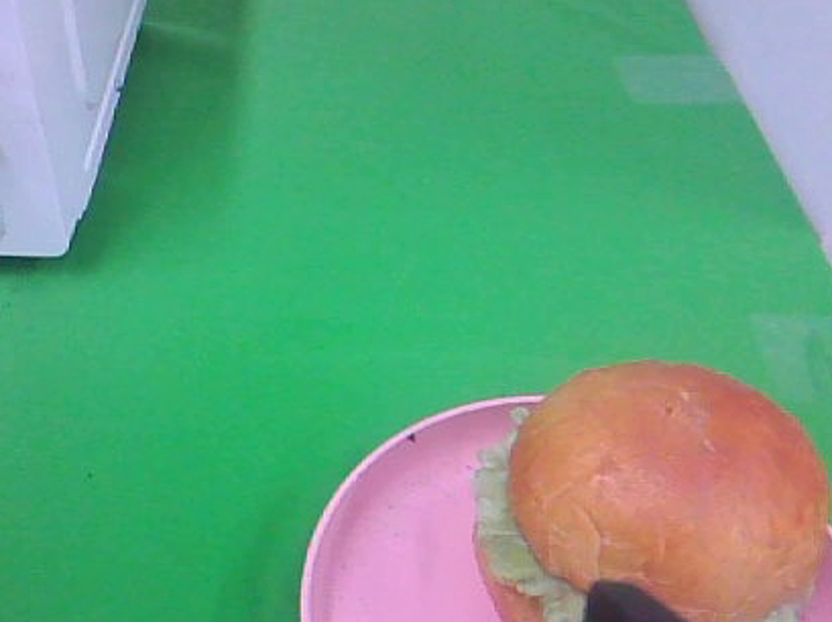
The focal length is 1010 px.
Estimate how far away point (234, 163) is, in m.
0.592
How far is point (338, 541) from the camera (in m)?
0.393
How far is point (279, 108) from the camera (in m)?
0.631
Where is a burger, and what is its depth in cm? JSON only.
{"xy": [658, 509], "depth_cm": 28.6}
